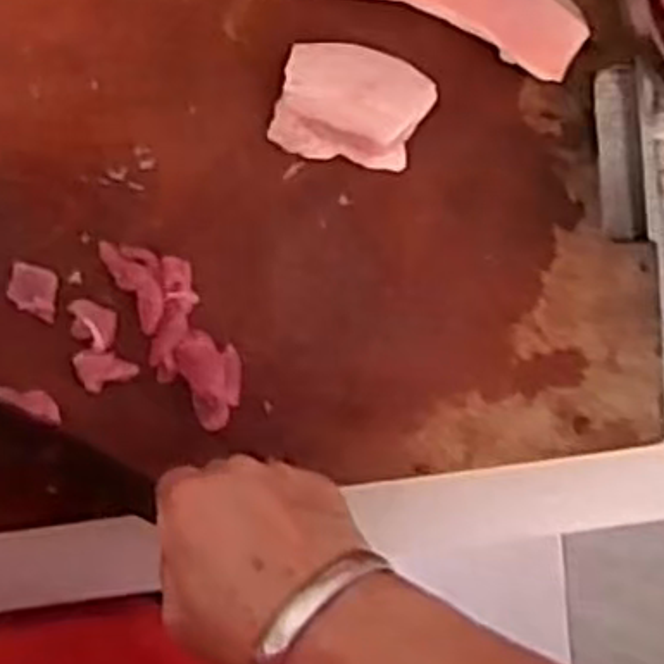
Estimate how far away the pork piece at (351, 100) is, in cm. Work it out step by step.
Endpoints: (283, 68), (434, 106)
True size ≈ 7.3 cm
Size in pixels = √((434 - 283)² + (106 - 68)²) = 156 px
Focal length ≈ 1070 px
Distance from the camera = focal length × true size / size in pixels = 1070 × 7.3 / 156 = 50.1 cm
